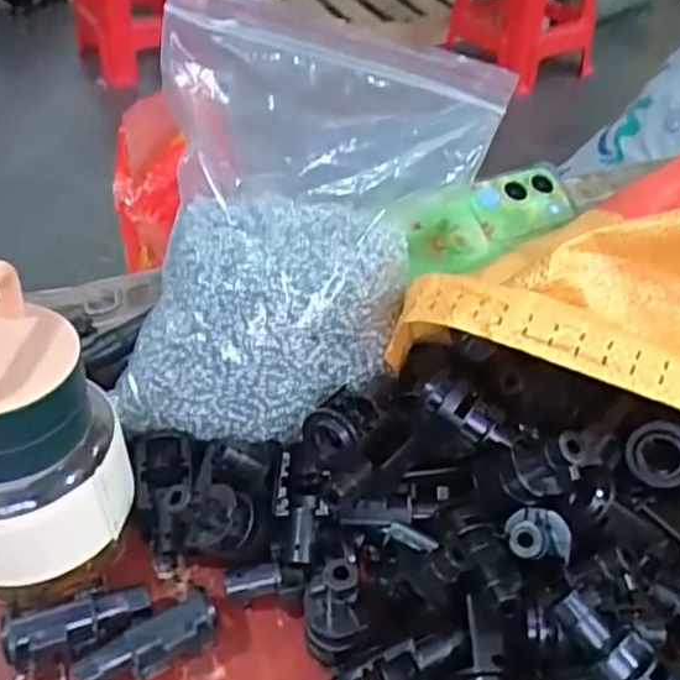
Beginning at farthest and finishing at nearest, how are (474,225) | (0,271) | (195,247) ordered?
(474,225), (195,247), (0,271)

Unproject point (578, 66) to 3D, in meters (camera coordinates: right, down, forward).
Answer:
(0.691, -0.795, 2.085)

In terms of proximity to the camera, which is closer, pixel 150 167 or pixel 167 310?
pixel 167 310

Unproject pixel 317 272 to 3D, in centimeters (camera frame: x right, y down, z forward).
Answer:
(-1.0, -2.9, 31.3)

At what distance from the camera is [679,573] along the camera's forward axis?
289 millimetres

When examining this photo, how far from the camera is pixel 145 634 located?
10.81 inches

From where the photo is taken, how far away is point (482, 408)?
0.991 feet

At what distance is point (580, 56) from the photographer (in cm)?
207.0

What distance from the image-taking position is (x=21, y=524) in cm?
26.3

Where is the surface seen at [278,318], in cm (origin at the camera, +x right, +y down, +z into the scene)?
(-2.6, -0.9, 31.0)

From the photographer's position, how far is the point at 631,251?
0.901 feet

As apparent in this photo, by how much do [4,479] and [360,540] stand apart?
0.14 meters

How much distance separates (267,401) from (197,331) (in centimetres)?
4.3

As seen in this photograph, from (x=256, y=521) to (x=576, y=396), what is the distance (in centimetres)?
14.9

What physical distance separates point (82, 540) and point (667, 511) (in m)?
0.24

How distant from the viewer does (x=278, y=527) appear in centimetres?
30.8

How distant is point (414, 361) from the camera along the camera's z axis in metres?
0.36

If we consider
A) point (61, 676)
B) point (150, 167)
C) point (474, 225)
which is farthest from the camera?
point (150, 167)

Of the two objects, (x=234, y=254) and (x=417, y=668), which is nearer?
(x=417, y=668)

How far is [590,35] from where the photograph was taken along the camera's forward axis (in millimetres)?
2023

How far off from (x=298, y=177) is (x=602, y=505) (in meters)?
0.20

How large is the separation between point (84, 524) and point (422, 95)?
0.25 m

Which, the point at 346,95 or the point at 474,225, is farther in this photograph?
the point at 474,225
